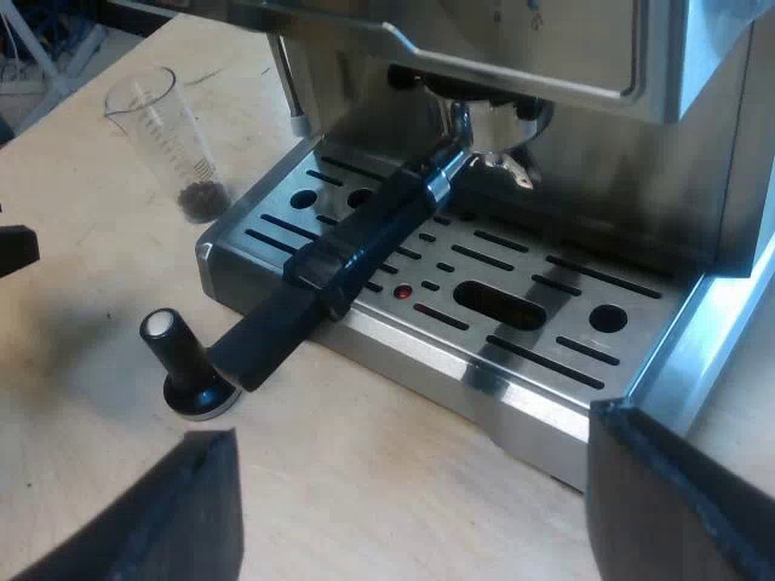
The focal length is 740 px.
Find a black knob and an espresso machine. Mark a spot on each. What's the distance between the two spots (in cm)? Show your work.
Black knob: pixel (182, 356), depth ≈ 44.5 cm
Espresso machine: pixel (521, 73), depth ≈ 23.5 cm
Offset across the image ≈ 19.8 cm
Depth offset = 44.5 − 23.5 = 21.0 cm
Total distance = √(offset across the image² + depth offset²) = √(19.8² + 21.0²) = 28.9 cm
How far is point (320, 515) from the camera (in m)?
0.415
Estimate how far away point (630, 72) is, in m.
0.211
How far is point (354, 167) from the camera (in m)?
0.518
